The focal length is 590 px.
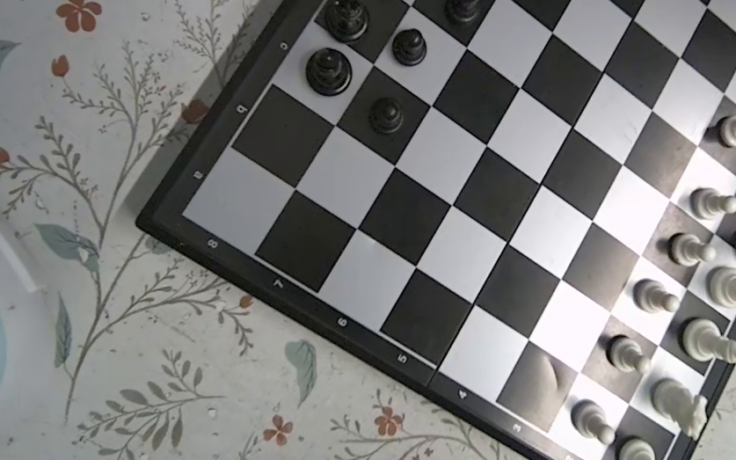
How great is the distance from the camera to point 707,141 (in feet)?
0.92

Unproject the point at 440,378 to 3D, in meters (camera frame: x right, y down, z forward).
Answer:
(0.037, 0.064, 0.283)

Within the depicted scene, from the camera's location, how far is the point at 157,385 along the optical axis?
295mm

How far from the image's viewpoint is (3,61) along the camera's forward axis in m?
0.29

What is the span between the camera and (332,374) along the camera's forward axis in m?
0.30

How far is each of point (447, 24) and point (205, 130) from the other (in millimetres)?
116

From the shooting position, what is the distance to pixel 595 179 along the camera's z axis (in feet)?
0.92

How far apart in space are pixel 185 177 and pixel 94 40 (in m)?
0.07

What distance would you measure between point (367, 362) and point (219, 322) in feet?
0.23

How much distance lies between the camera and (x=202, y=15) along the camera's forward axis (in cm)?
28.7

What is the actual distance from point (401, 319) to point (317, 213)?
2.33 inches

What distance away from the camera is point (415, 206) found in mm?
278

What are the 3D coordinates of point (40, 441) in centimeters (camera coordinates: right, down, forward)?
(-13.1, 8.1, 29.4)

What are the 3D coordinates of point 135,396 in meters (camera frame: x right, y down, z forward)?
(-0.096, 0.066, 0.295)

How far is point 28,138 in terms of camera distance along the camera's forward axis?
0.29m

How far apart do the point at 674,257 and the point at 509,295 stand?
0.09 m

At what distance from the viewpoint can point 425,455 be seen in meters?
0.30

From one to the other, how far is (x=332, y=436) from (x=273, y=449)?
0.087ft
